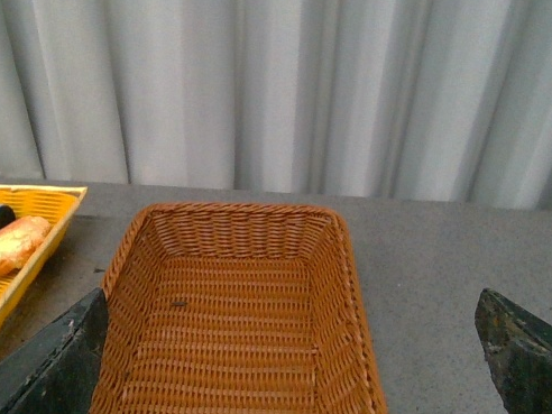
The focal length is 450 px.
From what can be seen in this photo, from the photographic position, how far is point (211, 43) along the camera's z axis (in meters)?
0.58

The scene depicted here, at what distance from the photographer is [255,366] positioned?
402 mm

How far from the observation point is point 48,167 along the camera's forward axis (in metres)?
0.71

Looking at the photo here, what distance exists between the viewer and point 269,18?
0.58 meters

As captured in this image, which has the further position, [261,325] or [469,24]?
[469,24]

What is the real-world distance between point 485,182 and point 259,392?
0.53m

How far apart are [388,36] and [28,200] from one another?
0.52 metres

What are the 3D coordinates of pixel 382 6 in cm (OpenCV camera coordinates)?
(13.4, -25.6, 57.1)

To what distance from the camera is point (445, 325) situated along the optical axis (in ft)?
1.57

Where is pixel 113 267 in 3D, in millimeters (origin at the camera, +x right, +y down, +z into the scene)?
(-159, 60, 430)

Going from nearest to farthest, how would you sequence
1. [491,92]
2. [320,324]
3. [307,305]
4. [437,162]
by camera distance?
[320,324], [307,305], [491,92], [437,162]

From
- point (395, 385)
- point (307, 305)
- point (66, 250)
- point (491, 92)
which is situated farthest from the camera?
point (491, 92)

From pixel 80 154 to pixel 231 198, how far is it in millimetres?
243

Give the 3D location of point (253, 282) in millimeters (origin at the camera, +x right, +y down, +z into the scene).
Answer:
(-26, 84, 500)

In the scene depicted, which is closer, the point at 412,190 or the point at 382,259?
the point at 382,259

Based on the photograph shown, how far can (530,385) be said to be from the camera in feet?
0.28

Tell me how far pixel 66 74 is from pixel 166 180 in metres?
0.21

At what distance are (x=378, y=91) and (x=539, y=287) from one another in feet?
1.03

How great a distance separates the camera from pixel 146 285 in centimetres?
46.8

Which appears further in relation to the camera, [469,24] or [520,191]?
[520,191]

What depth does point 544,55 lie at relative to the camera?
0.61 metres

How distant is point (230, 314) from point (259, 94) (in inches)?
13.09

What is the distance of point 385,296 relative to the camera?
510mm
